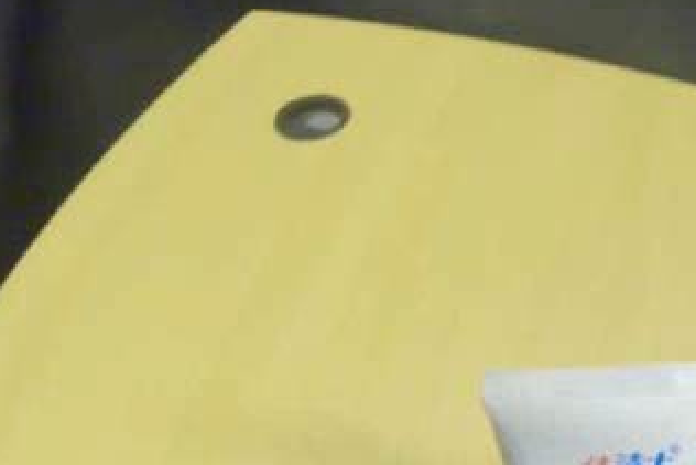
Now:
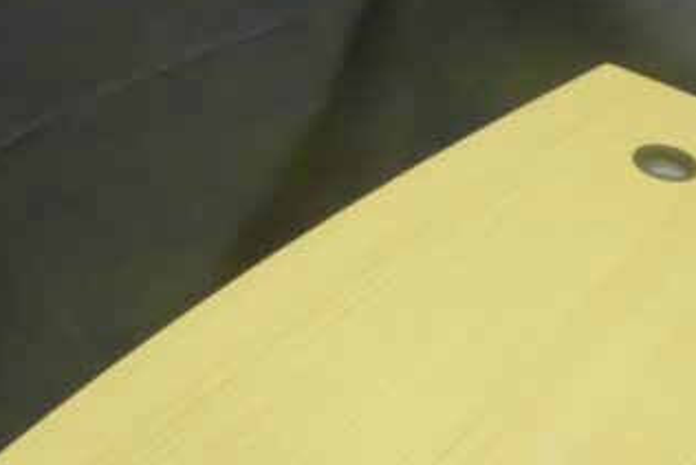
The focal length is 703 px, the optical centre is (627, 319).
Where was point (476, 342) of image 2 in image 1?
[143, 396]
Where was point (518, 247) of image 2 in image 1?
[167, 270]
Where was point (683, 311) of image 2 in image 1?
[341, 296]
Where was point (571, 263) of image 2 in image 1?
[220, 272]
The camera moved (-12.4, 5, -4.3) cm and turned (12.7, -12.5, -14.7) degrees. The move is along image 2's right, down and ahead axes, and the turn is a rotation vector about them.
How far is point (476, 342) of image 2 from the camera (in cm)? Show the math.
In image 1: (143, 396)
Lens distortion: too large to triangulate
Estimated depth ≈ 42.1 cm
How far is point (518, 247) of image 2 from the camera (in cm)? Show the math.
In image 1: (167, 270)
Lens distortion: too large to triangulate
Estimated depth ≈ 49.3 cm
